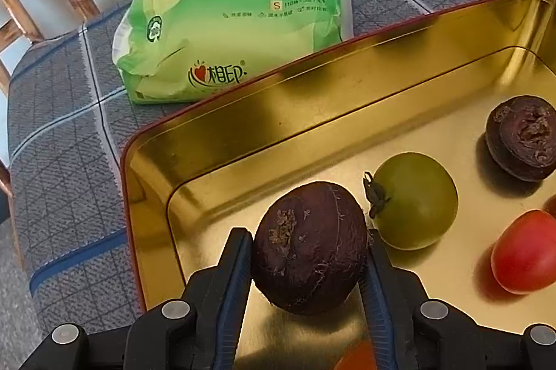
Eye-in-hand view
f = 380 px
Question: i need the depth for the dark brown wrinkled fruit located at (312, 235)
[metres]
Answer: 0.104 m.

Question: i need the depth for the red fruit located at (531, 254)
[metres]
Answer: 0.116 m.

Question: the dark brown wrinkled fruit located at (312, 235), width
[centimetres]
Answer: 3.4 cm.

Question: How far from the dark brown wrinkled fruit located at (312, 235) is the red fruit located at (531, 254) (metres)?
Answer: 0.085 m.

